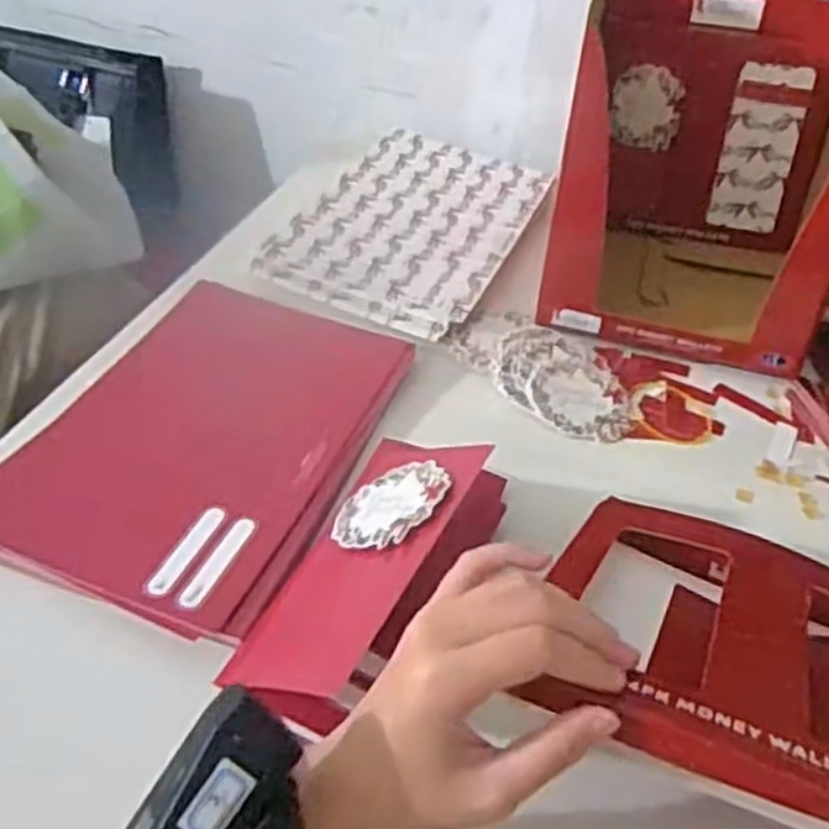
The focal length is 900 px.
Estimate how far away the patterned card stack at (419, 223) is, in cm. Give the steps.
Endpoints: (266, 238), (470, 317)
Physical size ≈ 19.0 cm
Size in pixels = √((470 − 266)² + (317 − 238)²) = 219 px
Distance = focal length × physical size ÷ size in pixels = 900 × 19.0 ÷ 219 = 78.1 cm
